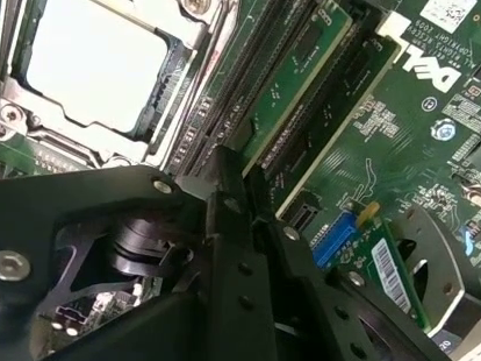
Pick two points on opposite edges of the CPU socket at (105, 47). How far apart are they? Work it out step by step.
Actual size ≈ 7.3 cm
Opposite edges: (9, 27), (212, 70)
Apparent size = √((212 − 9)² + (70 − 27)²) = 208 px
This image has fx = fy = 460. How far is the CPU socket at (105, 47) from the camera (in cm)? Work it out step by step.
Depth = focal length × actual size / apparent size = 460 × 7.3 / 208 = 16.1 cm
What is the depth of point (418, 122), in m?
0.165
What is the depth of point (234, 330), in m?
0.078
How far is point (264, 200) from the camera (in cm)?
14.2
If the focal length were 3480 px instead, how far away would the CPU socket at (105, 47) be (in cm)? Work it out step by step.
Depth = focal length × actual size / apparent size = 3480 × 7.3 / 208 = 122.1 cm
